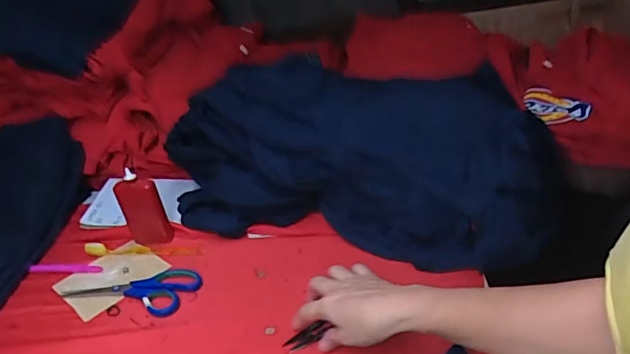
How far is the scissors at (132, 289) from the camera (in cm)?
65.3
